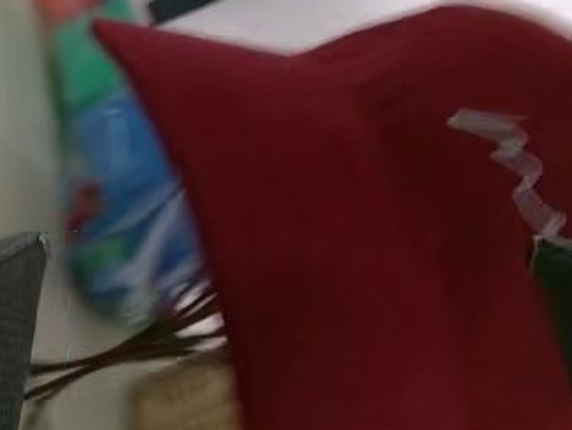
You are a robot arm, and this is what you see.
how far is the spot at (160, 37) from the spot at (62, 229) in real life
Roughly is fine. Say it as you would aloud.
Ten inches.
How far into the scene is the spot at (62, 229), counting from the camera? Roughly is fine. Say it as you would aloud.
Fifteen inches.
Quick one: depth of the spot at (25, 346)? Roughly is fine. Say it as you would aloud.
Four inches.
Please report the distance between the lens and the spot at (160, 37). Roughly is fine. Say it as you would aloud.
Six inches.
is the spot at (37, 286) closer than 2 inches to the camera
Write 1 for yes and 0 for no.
0
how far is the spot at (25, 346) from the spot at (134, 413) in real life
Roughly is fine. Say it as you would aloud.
Fourteen inches.
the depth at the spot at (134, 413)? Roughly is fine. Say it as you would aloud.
Seventeen inches.
